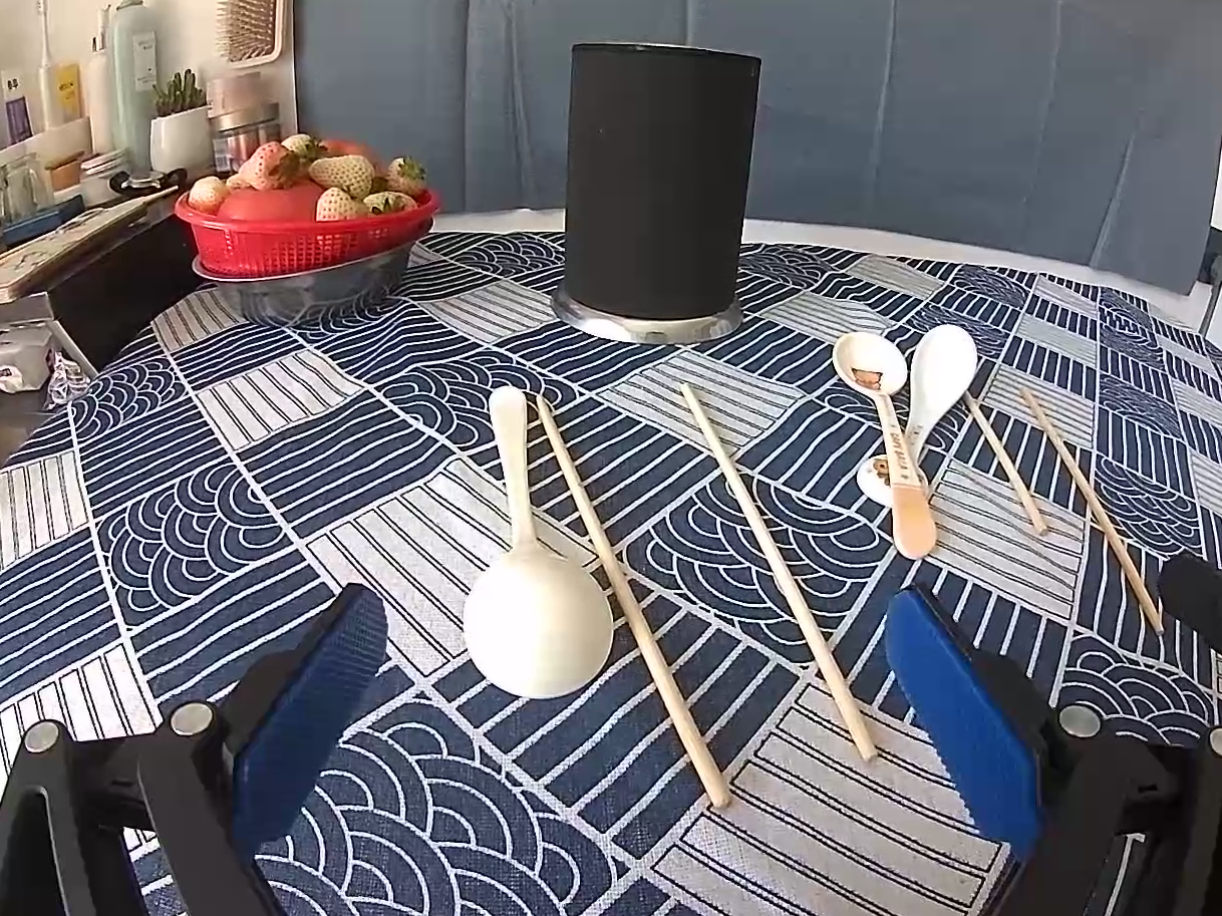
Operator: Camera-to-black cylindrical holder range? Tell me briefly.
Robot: 28.1 cm from the camera.
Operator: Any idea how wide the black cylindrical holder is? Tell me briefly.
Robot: Roughly 9.8 cm.
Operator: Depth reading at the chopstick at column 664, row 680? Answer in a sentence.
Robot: It's 15.3 cm away.
